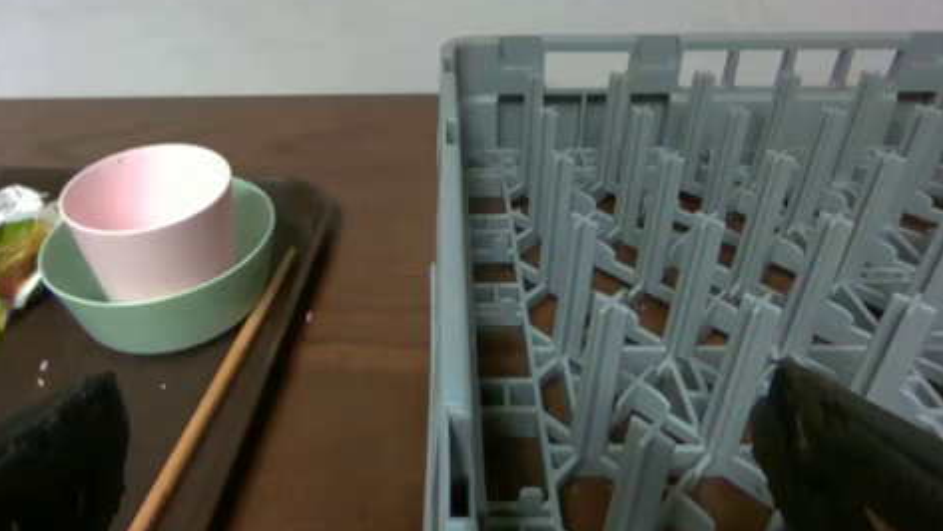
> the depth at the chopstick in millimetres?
258 millimeters
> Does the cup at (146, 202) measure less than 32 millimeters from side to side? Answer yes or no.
no
